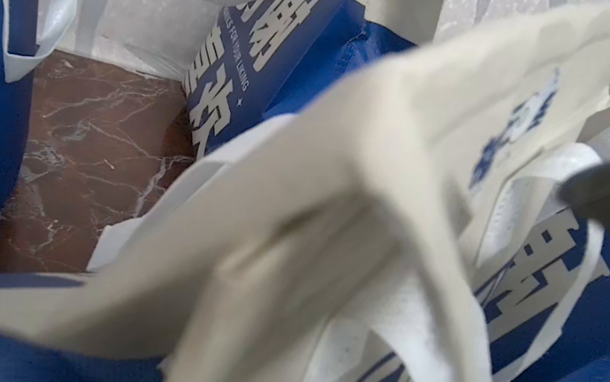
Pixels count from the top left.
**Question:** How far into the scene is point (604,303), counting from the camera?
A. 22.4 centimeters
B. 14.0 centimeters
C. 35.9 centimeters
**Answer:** A

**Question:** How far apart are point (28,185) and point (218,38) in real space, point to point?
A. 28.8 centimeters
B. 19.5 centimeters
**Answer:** B

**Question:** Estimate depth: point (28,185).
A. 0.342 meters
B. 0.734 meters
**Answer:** A

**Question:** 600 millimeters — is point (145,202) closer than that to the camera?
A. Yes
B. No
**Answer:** A

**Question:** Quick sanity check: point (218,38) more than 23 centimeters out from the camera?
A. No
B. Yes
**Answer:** B

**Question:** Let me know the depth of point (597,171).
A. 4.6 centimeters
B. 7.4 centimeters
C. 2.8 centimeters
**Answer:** B

